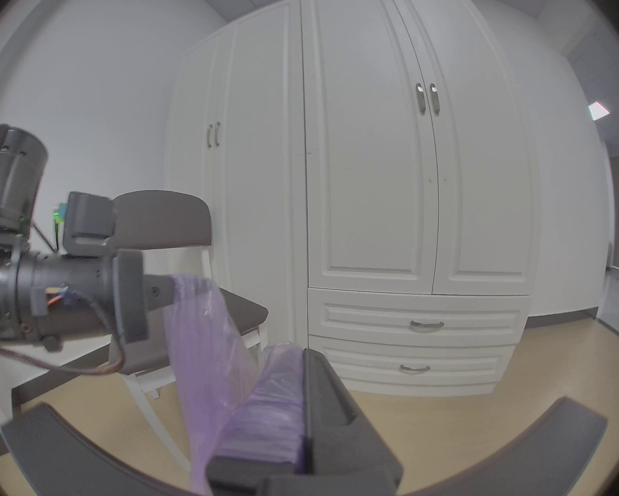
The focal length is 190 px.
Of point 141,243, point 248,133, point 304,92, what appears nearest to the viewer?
point 141,243

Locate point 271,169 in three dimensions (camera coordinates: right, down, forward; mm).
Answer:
(-128, -273, 622)

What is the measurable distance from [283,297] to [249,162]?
516 mm

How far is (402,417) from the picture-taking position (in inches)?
19.29

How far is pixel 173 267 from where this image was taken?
2.819 feet

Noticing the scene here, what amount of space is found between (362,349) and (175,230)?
0.79m

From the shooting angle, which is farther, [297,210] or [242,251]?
[242,251]

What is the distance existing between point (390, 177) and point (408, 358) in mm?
594

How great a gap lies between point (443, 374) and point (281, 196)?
2.827 feet

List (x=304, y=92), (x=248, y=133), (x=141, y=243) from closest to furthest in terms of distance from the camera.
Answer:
(x=141, y=243), (x=304, y=92), (x=248, y=133)

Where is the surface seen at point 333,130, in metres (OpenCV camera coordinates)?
(0.080, -0.370, 0.543)

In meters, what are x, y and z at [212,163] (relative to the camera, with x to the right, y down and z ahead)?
(-0.403, -0.357, 0.697)

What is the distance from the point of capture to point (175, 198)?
1.923 feet

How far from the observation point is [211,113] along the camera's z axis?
2.202 ft

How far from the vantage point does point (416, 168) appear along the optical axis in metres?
0.49

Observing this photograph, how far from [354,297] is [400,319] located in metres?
0.17

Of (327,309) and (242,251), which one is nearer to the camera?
(327,309)

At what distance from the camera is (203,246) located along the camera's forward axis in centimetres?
68.1

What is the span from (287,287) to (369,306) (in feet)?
0.94

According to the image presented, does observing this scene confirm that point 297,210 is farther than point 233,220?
No

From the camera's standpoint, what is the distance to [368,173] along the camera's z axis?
1.748 ft

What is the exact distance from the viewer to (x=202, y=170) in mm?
717

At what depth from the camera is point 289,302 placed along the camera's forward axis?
66.7 cm
